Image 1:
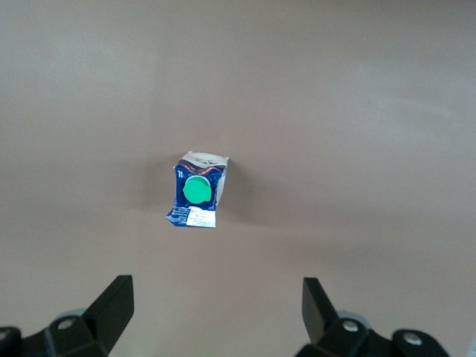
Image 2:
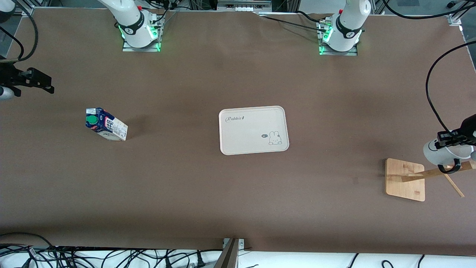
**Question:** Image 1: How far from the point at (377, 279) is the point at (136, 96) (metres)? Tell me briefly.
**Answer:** approx 0.600 m

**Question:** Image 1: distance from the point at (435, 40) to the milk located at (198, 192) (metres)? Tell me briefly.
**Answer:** 0.508 m or so.

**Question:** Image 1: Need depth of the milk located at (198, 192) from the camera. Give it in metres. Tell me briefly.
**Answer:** Roughly 0.348 m.

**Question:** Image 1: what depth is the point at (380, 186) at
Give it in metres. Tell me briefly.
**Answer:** Depth: 0.560 m.

